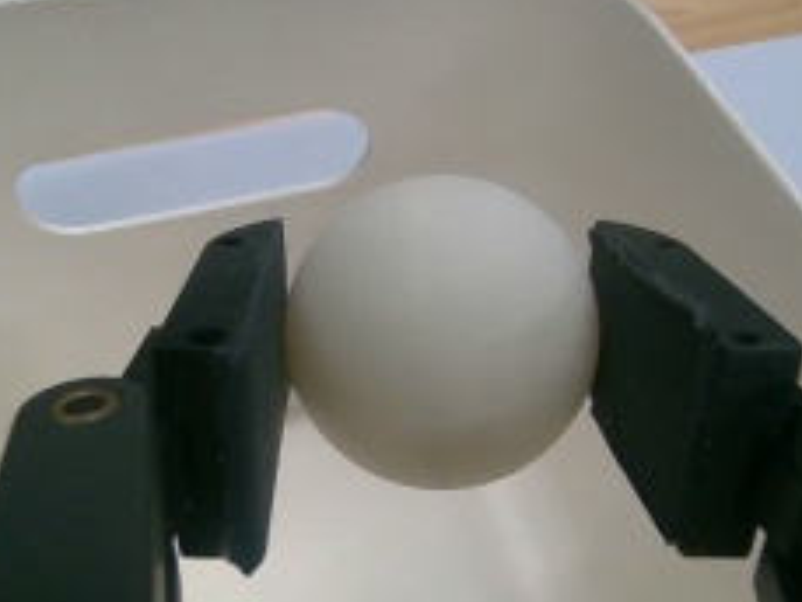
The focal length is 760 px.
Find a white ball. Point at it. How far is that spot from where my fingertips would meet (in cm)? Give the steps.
Where the fingertips would meet: pixel (421, 317), depth ≈ 10.8 cm
White ball: pixel (443, 323), depth ≈ 10.1 cm
Ahead = object depth - fingertip depth = 10.1 - 10.8 = -0.7 cm
Right of the fingertips ≈ 0.3 cm
Down from the fingertips ≈ 0.1 cm
Total distance = √(ahead² + right² + down²) = √((-0.7)² + 0.3² + 0.1²) = 0.8 cm
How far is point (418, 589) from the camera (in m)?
0.228
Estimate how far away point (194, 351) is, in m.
0.081
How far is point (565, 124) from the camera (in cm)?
17.0
